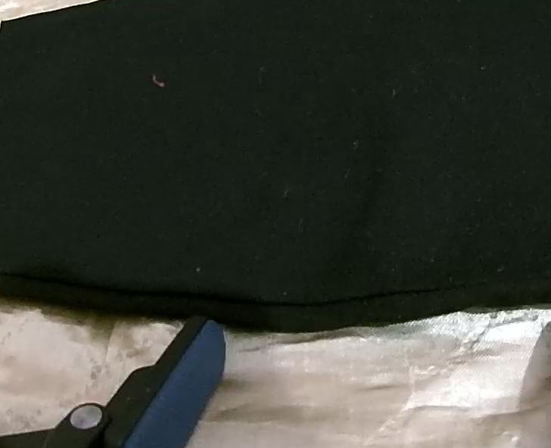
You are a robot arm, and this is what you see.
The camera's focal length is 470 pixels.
Measured in 3D, the distance from the shiny gold bedspread at pixel column 400, row 427 to pixel column 516, row 10 is 17.8 centimeters.
Looking through the camera, pixel column 516, row 10 is about 17.0 centimeters away.
The estimated depth of the shiny gold bedspread at pixel column 400, row 427 from the camera is 9.6 centimeters.
Pixel column 20, row 45 is at a depth of 20.7 centimeters.
The estimated depth of pixel column 25, row 221 from the camera is 14.7 centimeters.
The camera sees pixel column 459, row 69 at a depth of 15.3 centimeters.
Of the pair pixel column 406, row 360 and pixel column 72, row 226, the one farther out is pixel column 72, row 226.
Pixel column 353, row 106 lies at roughly 15.5 centimeters from the camera.
